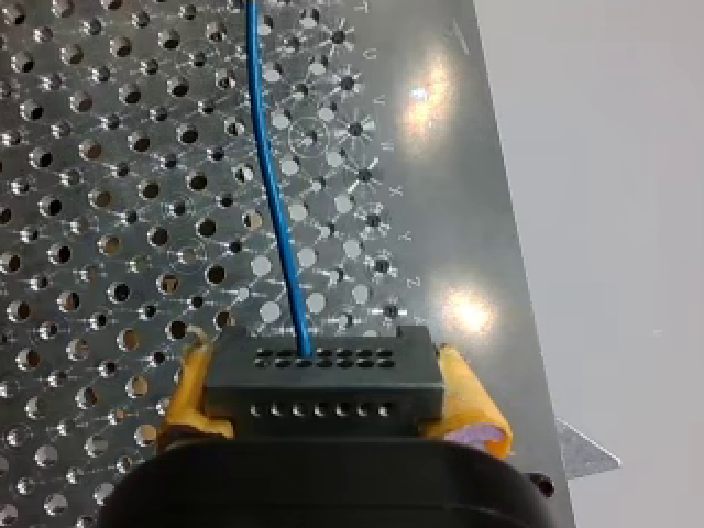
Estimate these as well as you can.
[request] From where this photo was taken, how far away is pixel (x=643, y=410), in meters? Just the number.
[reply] 0.314
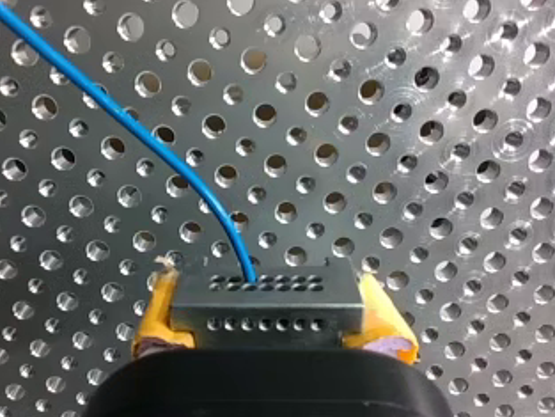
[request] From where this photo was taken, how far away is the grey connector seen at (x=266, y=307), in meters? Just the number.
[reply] 0.118
